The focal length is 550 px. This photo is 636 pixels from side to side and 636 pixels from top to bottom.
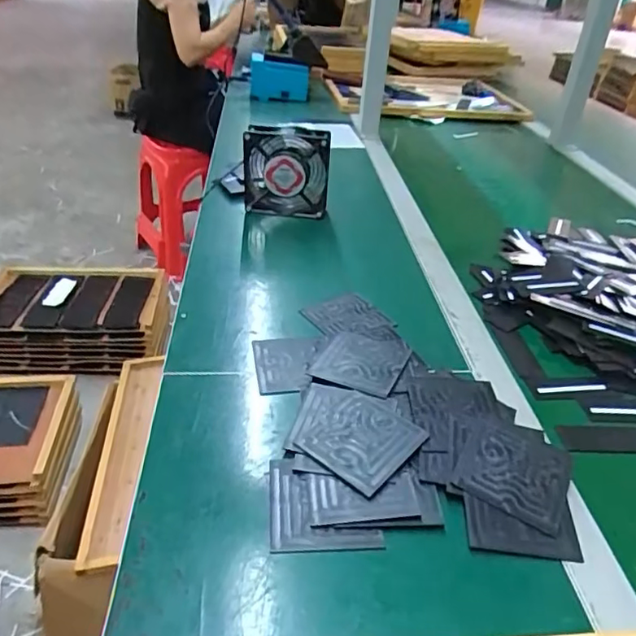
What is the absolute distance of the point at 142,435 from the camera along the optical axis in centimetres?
106.5

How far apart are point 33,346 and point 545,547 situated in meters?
1.40

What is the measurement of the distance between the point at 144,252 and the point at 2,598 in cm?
130.5

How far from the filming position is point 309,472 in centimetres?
42.2

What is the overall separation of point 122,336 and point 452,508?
4.025ft

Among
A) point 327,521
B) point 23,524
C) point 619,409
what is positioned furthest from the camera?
point 23,524

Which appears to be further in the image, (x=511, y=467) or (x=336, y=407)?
(x=336, y=407)

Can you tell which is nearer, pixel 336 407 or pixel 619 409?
pixel 336 407

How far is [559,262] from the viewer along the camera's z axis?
739mm

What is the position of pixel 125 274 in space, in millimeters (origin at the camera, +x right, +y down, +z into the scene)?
(-584, -132, 1659)

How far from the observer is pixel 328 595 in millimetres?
349

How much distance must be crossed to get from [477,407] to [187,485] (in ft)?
0.82

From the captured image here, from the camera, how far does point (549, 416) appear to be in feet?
1.69

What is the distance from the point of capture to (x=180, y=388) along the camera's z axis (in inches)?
19.54

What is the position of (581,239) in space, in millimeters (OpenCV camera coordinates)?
(388, -116, 804)

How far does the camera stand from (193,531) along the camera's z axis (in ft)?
1.26

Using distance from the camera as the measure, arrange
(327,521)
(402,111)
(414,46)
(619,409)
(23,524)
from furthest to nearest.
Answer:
(414,46)
(402,111)
(23,524)
(619,409)
(327,521)

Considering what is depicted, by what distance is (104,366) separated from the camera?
4.908 ft

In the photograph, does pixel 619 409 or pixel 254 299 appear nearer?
pixel 619 409

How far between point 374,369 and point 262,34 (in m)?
2.08

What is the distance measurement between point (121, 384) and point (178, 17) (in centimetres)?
110.3

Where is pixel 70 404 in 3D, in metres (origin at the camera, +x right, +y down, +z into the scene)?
(-0.587, 0.205, 1.294)

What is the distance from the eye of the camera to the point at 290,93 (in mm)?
1349
